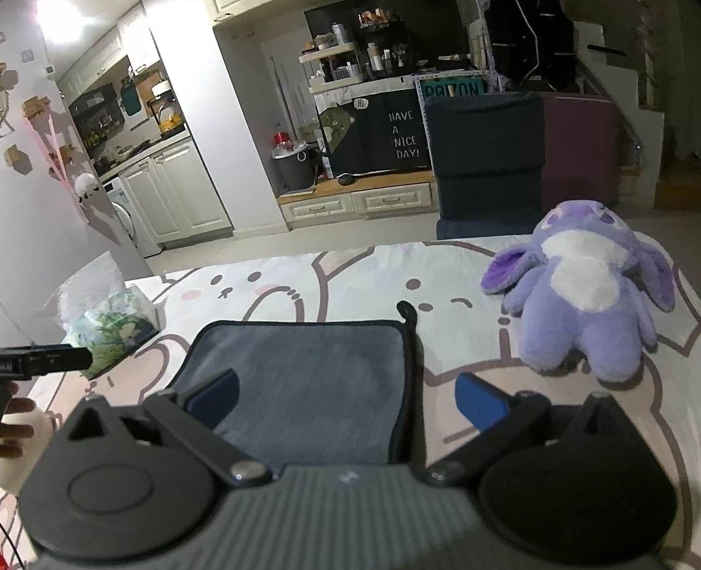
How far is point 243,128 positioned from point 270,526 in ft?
6.896

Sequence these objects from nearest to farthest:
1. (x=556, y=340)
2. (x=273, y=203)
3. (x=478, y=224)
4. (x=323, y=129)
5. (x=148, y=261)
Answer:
(x=556, y=340), (x=478, y=224), (x=323, y=129), (x=273, y=203), (x=148, y=261)

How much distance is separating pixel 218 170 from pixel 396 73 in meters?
1.273

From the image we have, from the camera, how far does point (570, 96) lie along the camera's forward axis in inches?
44.84

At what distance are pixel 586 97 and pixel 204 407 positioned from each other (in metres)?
1.813

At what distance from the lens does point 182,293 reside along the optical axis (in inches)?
21.46

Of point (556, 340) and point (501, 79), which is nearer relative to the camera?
point (556, 340)

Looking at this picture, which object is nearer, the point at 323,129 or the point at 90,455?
the point at 90,455

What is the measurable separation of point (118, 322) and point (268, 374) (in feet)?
0.923

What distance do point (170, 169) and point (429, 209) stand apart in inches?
71.11

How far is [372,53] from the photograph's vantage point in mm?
1506

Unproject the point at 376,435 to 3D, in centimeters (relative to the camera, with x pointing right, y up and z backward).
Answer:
(2.1, -11.9, -24.7)

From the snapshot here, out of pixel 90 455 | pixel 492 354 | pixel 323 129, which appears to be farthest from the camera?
pixel 323 129

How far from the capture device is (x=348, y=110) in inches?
68.00

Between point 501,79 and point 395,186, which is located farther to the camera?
point 395,186

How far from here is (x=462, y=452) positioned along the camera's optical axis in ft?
0.197

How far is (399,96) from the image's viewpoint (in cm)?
160.0

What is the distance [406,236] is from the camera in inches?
72.39

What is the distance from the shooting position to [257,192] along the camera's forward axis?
208.8cm

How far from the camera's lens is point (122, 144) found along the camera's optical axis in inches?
94.30

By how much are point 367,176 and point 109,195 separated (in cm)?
215.2

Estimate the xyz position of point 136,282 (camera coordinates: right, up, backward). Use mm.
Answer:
(-478, 9, -642)

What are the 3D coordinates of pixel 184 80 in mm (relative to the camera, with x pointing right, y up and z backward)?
(-1009, 1265, -1588)
